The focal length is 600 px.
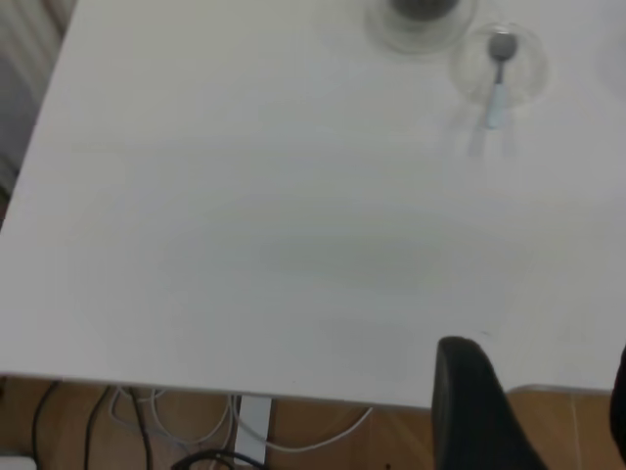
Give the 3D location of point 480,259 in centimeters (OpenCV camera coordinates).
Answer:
(13.1, 1.5, 48.8)

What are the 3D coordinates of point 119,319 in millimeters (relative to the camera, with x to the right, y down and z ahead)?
(-160, 62, 482)

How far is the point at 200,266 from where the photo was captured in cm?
49.8

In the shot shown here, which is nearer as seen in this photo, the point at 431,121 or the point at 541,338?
the point at 541,338

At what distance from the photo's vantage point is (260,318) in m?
0.48

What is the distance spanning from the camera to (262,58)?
1.929 ft

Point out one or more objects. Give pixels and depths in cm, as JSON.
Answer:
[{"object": "spoon", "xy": [497, 88], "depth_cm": 55.7}]

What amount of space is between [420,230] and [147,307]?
0.23 metres

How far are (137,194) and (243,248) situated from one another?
0.362 feet

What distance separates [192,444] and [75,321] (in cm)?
86.5

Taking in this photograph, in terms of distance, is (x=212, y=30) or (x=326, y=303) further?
(x=212, y=30)

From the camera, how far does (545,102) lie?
0.55m

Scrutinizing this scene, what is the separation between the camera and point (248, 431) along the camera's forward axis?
48.76 inches

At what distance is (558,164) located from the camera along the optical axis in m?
0.52

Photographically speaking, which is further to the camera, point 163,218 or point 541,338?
point 163,218

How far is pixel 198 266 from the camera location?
49.8 centimetres

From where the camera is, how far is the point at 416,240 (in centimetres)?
49.8

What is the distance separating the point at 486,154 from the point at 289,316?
0.742 ft
